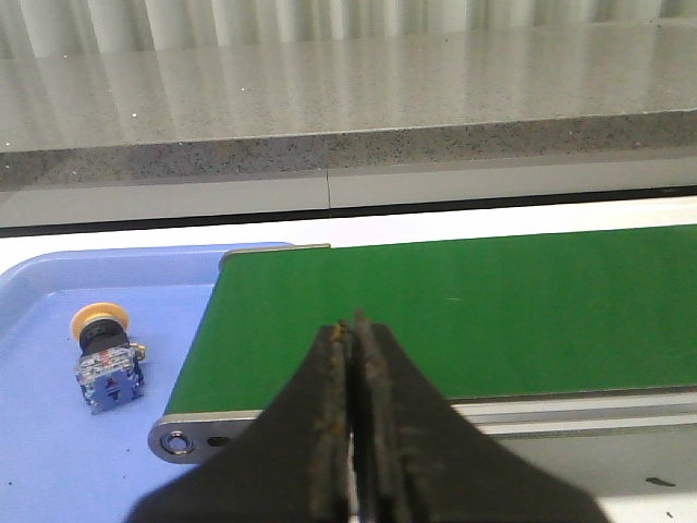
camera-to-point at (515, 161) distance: 21 in
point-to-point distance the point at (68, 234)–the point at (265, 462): 23 in
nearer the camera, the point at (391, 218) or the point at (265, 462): the point at (265, 462)
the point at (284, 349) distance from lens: 11 in
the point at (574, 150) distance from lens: 21 in
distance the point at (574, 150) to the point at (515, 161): 2 in
